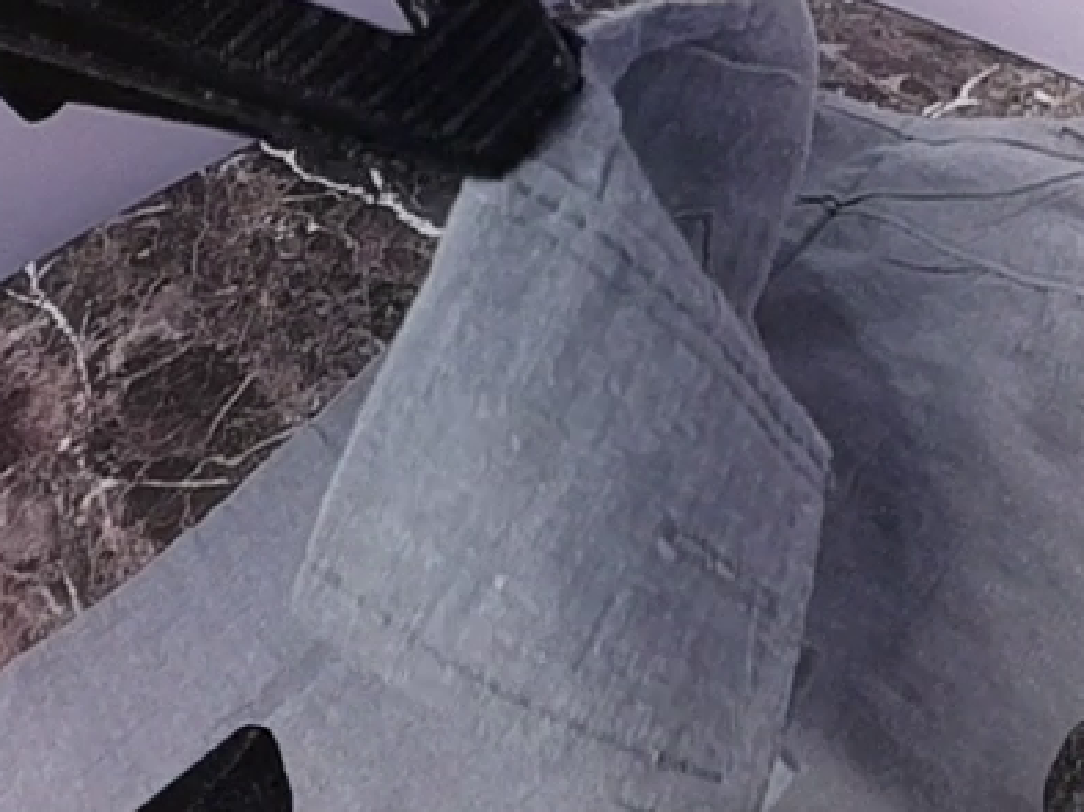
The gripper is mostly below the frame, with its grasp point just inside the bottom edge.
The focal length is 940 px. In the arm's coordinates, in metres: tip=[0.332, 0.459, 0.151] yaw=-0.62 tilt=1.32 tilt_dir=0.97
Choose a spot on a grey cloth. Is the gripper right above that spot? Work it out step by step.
Grey cloth: pixel (1060, 480)
Where the gripper would land: below the image
Offset right in the image ≈ 0.111 m
Offset up in the image ≈ 0.137 m
Image right, in the arm's axes = (cos(yaw), sin(yaw)) = (cos(-0.62), sin(-0.62)) = (0.814, -0.581)
Image up, in the arm's axes = (-sin(yaw), cos(yaw)) = (0.581, 0.814)
Move = offset right × image right + offset up × image up = 0.111 × (0.814, -0.581) + 0.137 × (0.581, 0.814) = (0.170, 0.047) m
New position = tip + move = (0.332, 0.459) + (0.170, 0.047) = (0.502, 0.506) m
Distance to move = √(0.170² + 0.047²) = 0.176 m
Lined up (within 0.02 m)? 0.176 ≥ 0.02, so no
